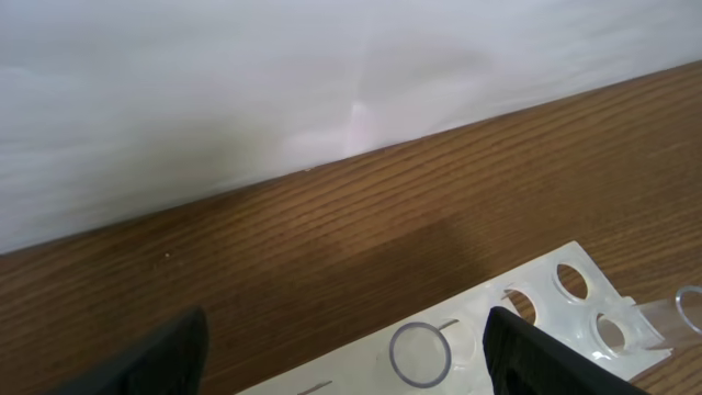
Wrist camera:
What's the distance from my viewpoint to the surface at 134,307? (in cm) 22.2
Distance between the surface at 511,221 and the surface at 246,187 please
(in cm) 20.9
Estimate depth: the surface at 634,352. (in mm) 139
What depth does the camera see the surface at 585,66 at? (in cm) 33.2
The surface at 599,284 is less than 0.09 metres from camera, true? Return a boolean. false
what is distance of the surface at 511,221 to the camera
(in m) 0.279
